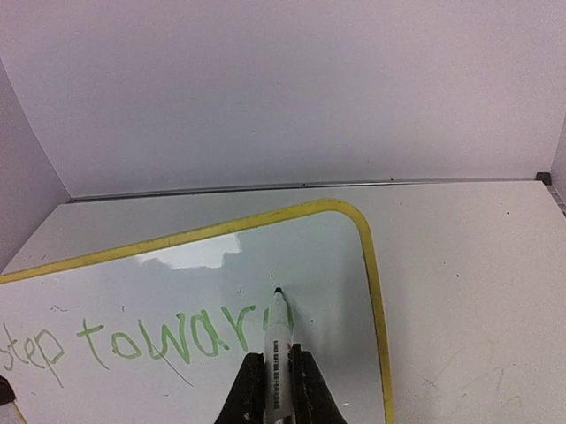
<question>Between the spot at pixel 174,83 and the spot at pixel 445,339, what's the distance? (in cm)</question>
<answer>roughly 53.6 centimetres</answer>
<question>Depth to the spot at pixel 174,83, please. (in cm)</question>
<answer>Depth: 47.6 centimetres.</answer>
<question>dist the spot at pixel 256,133 to the spot at pixel 357,362? (in cm)</question>
<answer>It comes to 43.1 centimetres.</answer>
<question>Does the spot at pixel 271,139 lie beyond 100 centimetres of the camera? Yes or no?</question>
<answer>No.</answer>
<question>the depth at the spot at pixel 357,362? (in cm)</question>
<answer>Depth: 14.2 centimetres.</answer>
<question>Roughly how far is the spot at pixel 271,139 from the spot at pixel 483,315 in the actual scene? (in cm)</question>
<answer>Straight line: 41.0 centimetres.</answer>
<question>Say the depth of the spot at pixel 483,315. (in cm)</question>
<answer>I'd estimate 25.3 centimetres.</answer>
<question>Tell which is farther away: the spot at pixel 348,397 or the spot at pixel 256,133.</question>
<answer>The spot at pixel 256,133 lies farther out.</answer>
